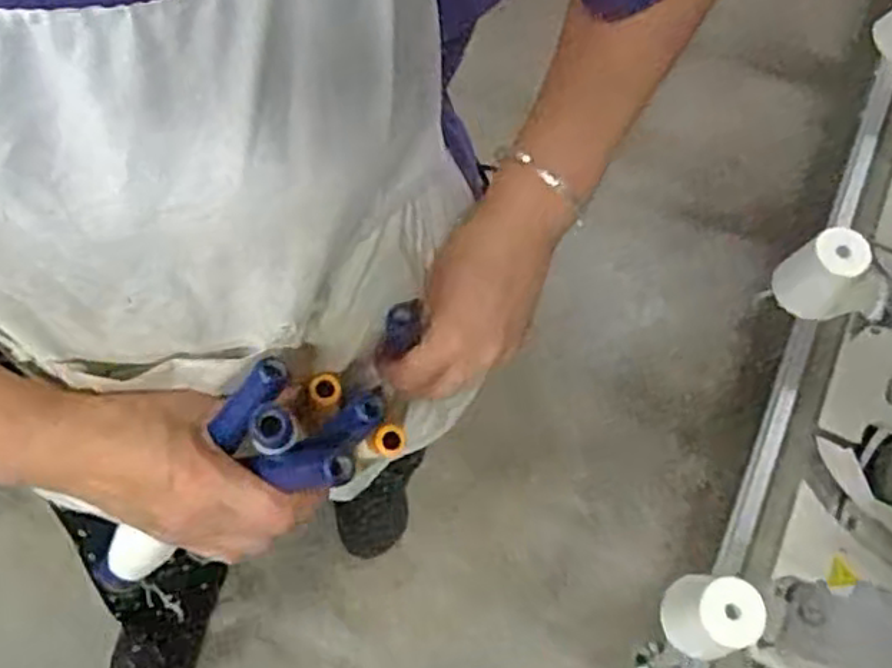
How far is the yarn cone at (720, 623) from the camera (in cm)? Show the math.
Edge pixels: (659, 618), (768, 618)
Real size ≈ 8.2 cm
Size in the image = 768 - 659 = 109 px
Focal length ≈ 860 px
Depth = focal length × real size / size in the image = 860 × 8.2 / 109 = 64.7 cm
